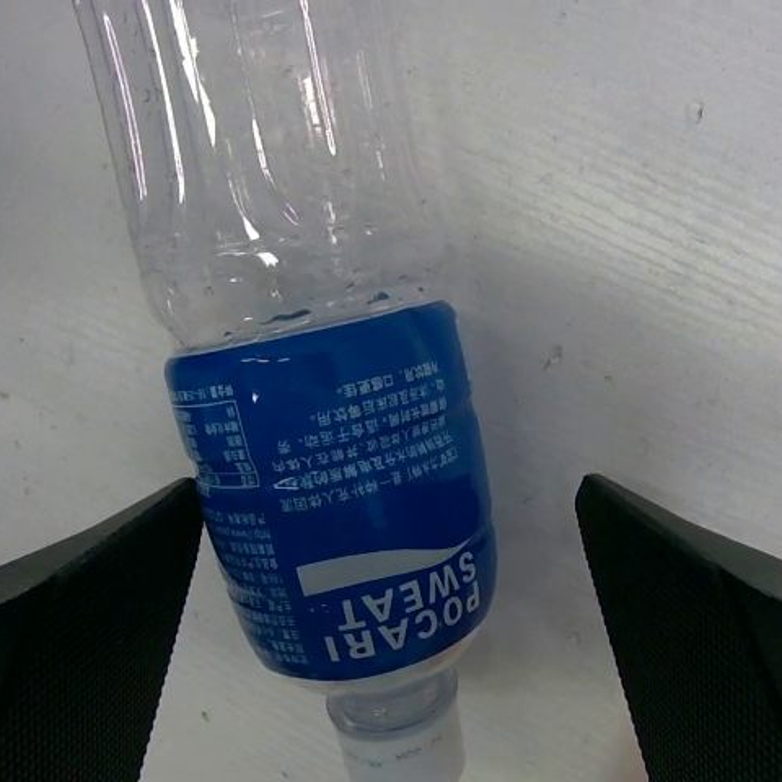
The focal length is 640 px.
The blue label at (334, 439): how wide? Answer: roughly 5.9 centimetres
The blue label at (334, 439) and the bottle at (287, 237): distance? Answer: roughly 7.9 centimetres
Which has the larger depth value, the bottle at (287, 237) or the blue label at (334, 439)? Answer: the bottle
